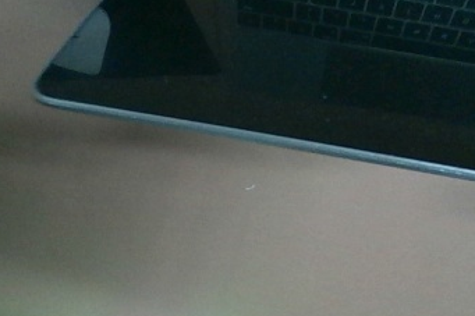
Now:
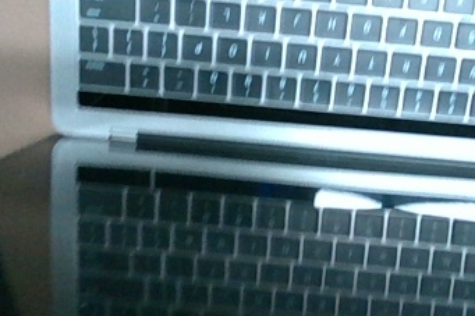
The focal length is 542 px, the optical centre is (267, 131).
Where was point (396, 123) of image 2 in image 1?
out of view
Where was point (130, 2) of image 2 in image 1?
out of view
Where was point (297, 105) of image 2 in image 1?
out of view
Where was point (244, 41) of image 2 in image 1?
out of view
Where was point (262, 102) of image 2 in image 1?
out of view
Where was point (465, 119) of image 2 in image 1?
out of view
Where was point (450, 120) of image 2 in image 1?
out of view
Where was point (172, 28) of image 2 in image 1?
out of view
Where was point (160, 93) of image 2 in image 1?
out of view
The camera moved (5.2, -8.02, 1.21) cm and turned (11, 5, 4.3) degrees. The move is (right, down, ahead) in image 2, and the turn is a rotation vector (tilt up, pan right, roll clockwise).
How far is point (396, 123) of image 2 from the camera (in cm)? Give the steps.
Same point in image 1: out of view, so can't triangulate
Depth ~ 30.0 cm
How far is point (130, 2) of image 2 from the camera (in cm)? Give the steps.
Same point in image 1: out of view, so can't triangulate
Depth ~ 28.8 cm
